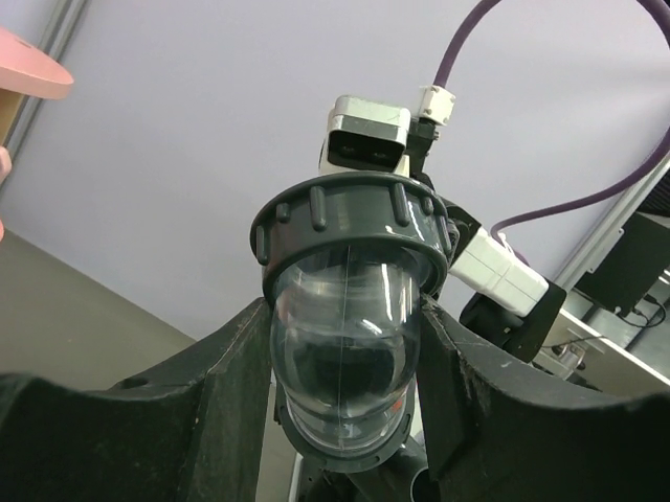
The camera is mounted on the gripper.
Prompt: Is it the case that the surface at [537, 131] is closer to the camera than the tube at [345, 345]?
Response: no

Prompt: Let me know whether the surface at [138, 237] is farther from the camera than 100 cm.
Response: no

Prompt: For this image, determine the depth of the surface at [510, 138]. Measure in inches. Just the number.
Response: 29

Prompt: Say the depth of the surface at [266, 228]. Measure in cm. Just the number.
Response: 13

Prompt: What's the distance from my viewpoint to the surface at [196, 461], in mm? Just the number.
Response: 67

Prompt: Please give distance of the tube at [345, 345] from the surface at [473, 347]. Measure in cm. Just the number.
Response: 4

